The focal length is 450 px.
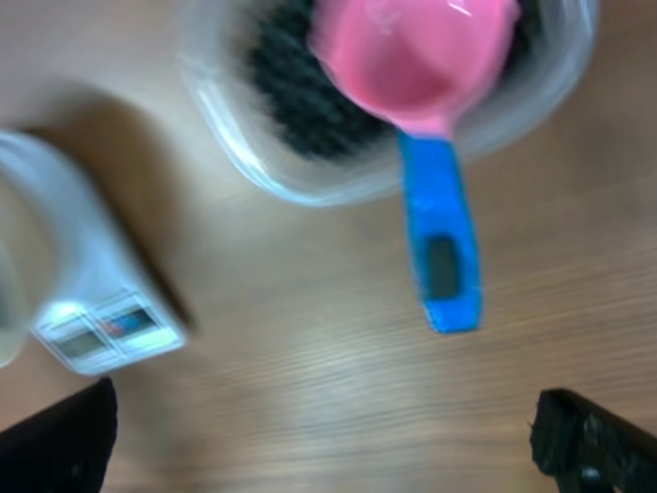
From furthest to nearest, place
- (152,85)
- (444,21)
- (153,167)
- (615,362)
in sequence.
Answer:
(153,167), (152,85), (615,362), (444,21)

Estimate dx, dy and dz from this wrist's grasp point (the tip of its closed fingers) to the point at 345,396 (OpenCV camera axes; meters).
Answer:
(0.013, 0.087, 0.265)

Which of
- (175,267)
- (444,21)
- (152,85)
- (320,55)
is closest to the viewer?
(444,21)

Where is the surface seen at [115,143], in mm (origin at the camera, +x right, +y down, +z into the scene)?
(-158, -77, 329)

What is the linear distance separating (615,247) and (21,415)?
0.650 meters

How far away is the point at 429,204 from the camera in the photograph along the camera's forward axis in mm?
182

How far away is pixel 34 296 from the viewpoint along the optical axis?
0.981 ft

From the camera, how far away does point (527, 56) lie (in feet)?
0.590

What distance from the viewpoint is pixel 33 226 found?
0.301m

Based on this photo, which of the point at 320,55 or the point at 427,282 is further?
the point at 320,55

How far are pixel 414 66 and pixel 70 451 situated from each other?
0.580ft

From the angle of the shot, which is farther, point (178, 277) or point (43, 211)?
point (178, 277)

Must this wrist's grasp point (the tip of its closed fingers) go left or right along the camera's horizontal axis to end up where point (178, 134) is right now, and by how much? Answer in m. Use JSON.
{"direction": "left", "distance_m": 0.105}

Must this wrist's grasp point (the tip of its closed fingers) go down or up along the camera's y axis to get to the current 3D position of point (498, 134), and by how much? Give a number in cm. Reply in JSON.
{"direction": "up", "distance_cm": 8.0}

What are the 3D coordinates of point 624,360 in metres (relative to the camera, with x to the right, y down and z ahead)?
(0.185, 0.071, 0.273)

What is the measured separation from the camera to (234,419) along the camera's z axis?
415 mm

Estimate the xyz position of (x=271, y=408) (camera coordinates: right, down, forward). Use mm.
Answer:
(-50, 144, 393)

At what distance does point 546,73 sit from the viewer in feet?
0.548

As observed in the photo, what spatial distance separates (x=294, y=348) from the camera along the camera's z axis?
13.98 inches

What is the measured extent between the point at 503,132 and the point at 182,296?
0.287m

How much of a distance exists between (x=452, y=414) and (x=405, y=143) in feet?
0.760

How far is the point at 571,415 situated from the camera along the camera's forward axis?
8.5 centimetres

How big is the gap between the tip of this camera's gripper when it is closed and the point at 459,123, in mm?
134

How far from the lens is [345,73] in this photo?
0.190 metres

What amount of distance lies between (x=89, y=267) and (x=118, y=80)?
14.8 centimetres

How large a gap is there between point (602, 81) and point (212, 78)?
0.628ft

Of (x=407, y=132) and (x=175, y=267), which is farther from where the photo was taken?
(x=175, y=267)
